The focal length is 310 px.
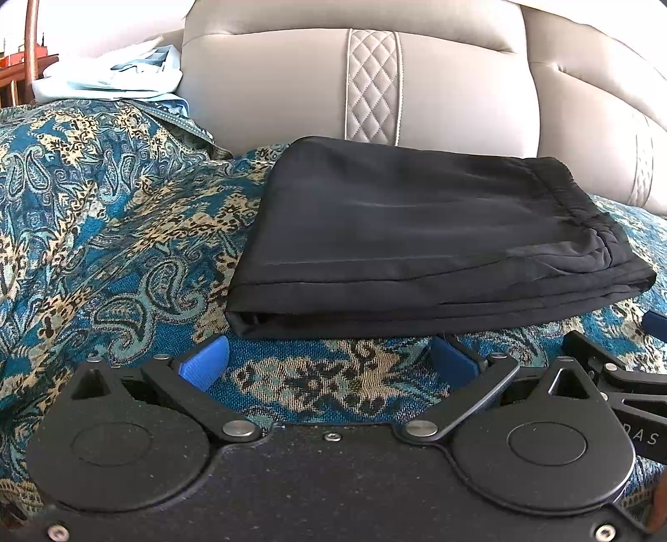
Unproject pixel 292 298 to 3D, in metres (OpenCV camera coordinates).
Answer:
(-0.019, 0.017, 0.149)

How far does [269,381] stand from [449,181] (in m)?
0.249

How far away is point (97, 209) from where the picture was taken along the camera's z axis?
274 millimetres

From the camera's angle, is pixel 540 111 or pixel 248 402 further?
pixel 540 111

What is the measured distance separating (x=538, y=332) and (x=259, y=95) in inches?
20.02

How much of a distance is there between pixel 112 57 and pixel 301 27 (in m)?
0.447

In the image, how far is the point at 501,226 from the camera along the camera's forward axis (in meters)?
0.214

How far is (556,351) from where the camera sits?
0.151m

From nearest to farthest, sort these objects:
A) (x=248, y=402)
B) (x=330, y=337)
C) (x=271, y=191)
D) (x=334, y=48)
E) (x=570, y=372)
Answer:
1. (x=570, y=372)
2. (x=248, y=402)
3. (x=330, y=337)
4. (x=271, y=191)
5. (x=334, y=48)

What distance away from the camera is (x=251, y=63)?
44.7 cm

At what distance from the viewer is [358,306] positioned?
0.150 meters

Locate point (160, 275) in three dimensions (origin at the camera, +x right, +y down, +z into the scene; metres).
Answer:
(-0.126, 0.009, 0.202)

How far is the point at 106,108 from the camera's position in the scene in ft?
1.129

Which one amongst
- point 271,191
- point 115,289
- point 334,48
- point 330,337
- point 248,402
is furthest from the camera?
point 334,48

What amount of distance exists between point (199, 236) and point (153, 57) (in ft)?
1.996

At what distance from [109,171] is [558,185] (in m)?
0.520

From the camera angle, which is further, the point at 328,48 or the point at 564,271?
the point at 328,48

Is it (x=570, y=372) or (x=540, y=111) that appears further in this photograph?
(x=540, y=111)

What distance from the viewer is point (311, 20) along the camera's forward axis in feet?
1.440

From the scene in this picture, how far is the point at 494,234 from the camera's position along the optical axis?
0.652 feet

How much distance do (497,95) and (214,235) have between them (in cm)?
52.2

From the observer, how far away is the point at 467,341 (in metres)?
0.160

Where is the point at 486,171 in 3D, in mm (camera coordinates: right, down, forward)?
(167, -99, 299)
